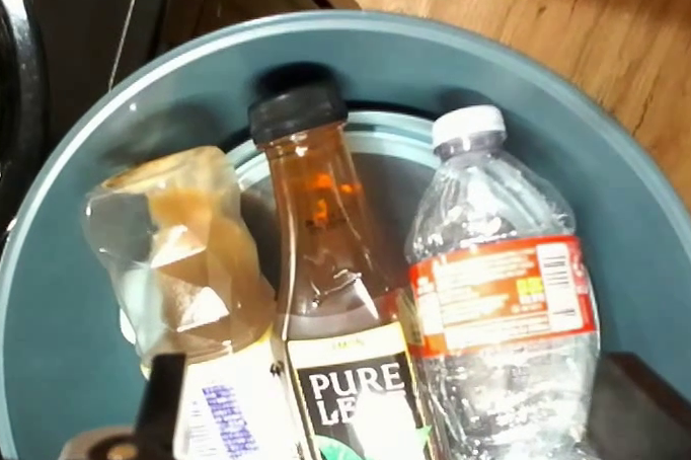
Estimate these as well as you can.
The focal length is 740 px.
* **the red label overall length:** 6.1 cm
* **the brown tea bottle near (344, 297) vs the red label closest:** The red label
* **the red label width, estimated:** 3.6 cm
